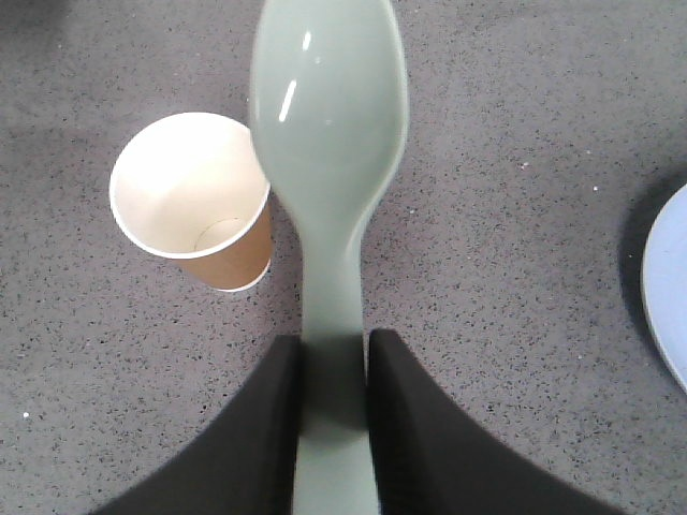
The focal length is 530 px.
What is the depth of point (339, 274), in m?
0.13
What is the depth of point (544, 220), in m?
0.42
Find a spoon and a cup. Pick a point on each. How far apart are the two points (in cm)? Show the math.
Spoon: at (327, 70), depth ≈ 15.5 cm
Cup: at (189, 187), depth ≈ 36.3 cm
Gap in the image plane ≈ 9.8 cm
Depth gap = 36.3 - 15.5 = 20.8 cm
Distance = √(gap in the image plane² + depth gap²) = √(9.8² + 20.8²) = 23.0 cm
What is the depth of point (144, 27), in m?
0.50
